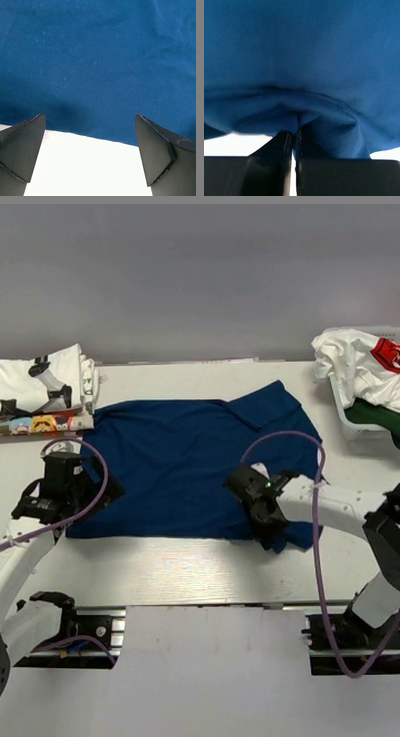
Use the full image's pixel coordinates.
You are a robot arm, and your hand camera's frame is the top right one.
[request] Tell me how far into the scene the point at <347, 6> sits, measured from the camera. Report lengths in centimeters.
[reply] 10.8cm
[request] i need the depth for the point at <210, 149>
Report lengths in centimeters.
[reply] 16.2cm
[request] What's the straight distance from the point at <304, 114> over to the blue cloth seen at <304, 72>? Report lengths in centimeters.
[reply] 3.0cm
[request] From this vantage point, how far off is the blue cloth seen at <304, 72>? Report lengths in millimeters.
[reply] 129mm
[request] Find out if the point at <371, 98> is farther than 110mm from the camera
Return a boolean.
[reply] true
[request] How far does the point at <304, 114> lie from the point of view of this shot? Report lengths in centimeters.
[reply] 13.6cm
